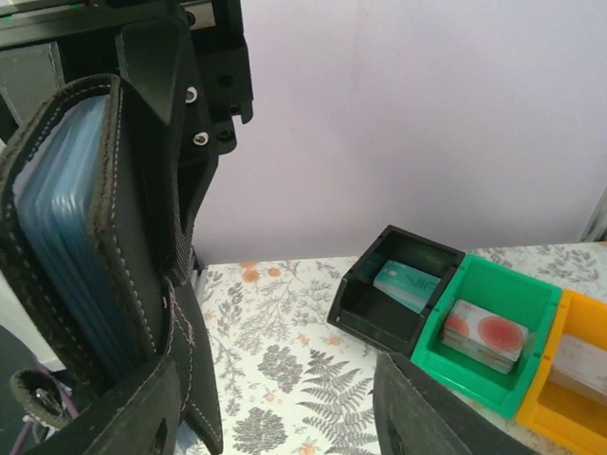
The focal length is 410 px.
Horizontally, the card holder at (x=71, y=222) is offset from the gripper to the left.
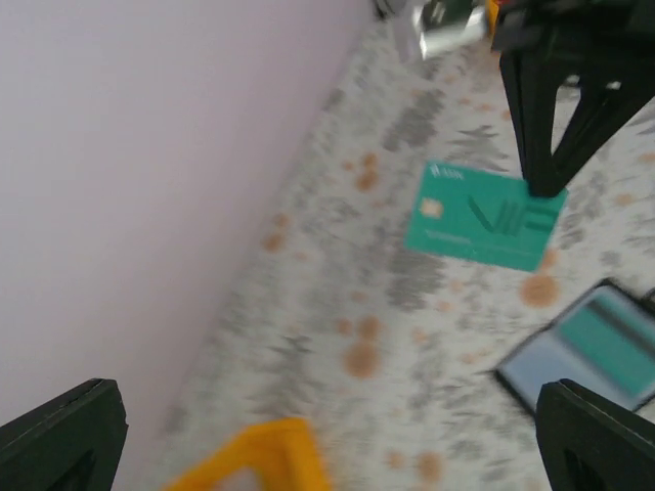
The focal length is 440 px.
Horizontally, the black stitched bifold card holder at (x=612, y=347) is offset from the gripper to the right.
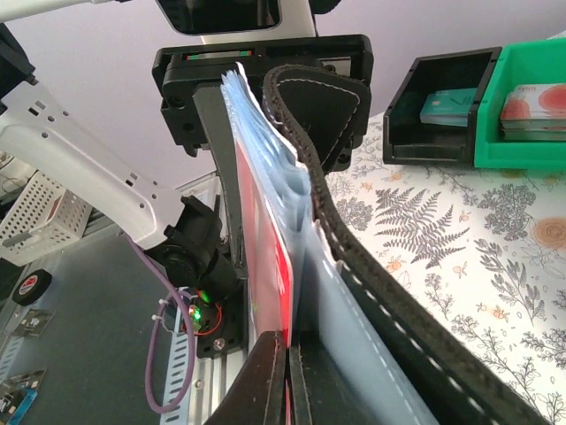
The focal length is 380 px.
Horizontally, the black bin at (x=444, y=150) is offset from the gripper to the right.
